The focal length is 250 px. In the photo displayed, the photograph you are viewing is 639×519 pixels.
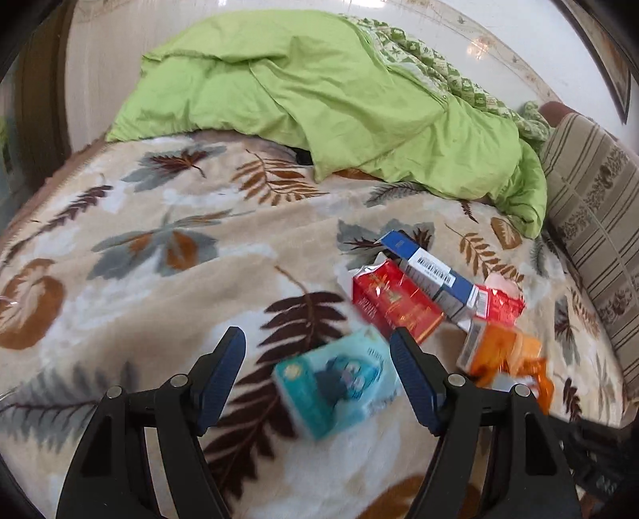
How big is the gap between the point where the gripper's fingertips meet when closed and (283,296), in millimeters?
67

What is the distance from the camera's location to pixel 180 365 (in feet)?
0.433

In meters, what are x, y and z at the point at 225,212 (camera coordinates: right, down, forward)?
(-0.102, -0.059, 0.252)

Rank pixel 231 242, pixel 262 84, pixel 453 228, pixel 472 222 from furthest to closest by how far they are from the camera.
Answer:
pixel 472 222
pixel 453 228
pixel 262 84
pixel 231 242

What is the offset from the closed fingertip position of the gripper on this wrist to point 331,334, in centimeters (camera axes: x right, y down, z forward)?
(1.0, 1.6, 4.7)

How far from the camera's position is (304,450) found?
11.5cm

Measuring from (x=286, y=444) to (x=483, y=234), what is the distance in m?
0.443

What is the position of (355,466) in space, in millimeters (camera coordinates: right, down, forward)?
(23, 123, 112)

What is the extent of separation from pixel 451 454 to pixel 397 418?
0.116 metres

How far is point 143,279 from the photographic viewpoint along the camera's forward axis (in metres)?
0.164

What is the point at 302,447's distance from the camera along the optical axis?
0.116m

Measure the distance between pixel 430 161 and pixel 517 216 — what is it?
29.5 centimetres

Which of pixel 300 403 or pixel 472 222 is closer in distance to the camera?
pixel 300 403

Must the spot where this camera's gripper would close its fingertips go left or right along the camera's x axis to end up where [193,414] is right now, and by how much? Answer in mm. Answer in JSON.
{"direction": "left", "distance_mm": 40}

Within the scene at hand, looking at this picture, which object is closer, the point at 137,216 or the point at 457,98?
the point at 137,216

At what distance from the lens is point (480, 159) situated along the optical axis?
16.45 inches

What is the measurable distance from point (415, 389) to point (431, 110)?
50.1 cm

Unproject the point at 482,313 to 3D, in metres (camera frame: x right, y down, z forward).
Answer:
(0.172, 0.050, 0.214)

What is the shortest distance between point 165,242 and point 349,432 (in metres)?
0.215

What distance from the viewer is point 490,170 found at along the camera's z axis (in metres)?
0.419

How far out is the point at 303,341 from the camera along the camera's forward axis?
168 millimetres

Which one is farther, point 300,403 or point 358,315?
point 358,315

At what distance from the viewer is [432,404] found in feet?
0.213

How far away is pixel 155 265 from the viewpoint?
0.176 meters

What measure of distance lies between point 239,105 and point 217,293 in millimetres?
304

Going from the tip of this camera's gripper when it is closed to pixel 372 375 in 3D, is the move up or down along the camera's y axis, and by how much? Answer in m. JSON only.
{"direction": "down", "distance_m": 0.030}

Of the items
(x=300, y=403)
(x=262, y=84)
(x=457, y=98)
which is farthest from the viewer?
(x=457, y=98)
